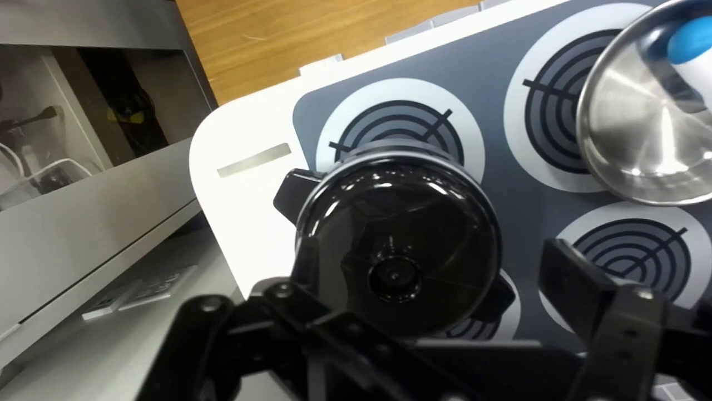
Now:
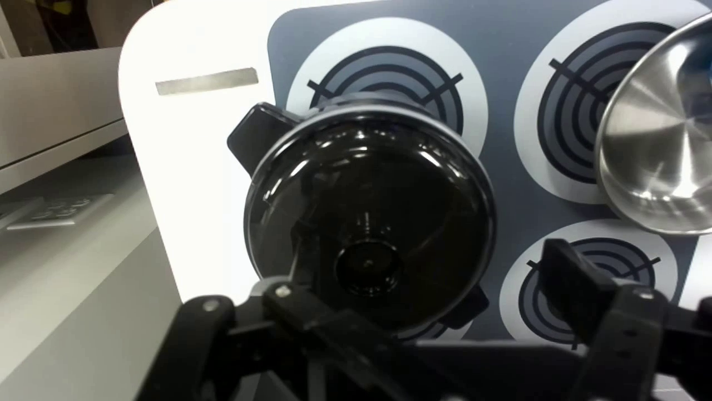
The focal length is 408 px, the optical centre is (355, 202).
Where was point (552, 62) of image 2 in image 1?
[524, 82]
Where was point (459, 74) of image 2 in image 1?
[448, 110]
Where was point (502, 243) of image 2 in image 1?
[527, 242]
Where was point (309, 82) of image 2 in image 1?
[330, 143]
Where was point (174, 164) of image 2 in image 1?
[241, 228]
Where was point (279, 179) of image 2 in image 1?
[316, 221]
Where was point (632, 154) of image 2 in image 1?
[622, 140]
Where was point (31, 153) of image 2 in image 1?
[131, 242]
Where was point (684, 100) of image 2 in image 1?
[658, 83]
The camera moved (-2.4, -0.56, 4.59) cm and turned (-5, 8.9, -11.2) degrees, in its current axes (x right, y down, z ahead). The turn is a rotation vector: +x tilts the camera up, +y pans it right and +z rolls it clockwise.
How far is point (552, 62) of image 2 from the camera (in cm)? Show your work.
In image 1: (524, 82)
Lens distortion: small
Corrected for the turn = (524, 82) rotated by (5, -8.9, 11.2) degrees = (480, 79)
Disparity in x = 480 - 552 = -72 px
Pixels from centre = 480 - 355 = 125 px
Depth = (focal length · move right - pixels from centre · move ahead) / disparity = (408 · (-2.4) - 125 · 4.59) / (-72) = (-979.2 - 573.75) / (-72) = -1552.95 / (-72) = 21.6 cm
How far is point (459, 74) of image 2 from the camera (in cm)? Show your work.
In image 1: (448, 110)
Lens distortion: small
Corrected for the turn = (448, 110) rotated by (5, -8.9, 11.2) degrees = (404, 89)
Disparity in x = 404 - 459 = -55 px
Pixels from centre = 404 - 355 = 49 px
Depth = (focal length · move right - pixels from centre · move ahead) / disparity = (408 · (-2.4) - 49 · 4.59) / (-55) = (-979.2 - 224.91) / (-55) = -1204.11 / (-55) = 21.9 cm
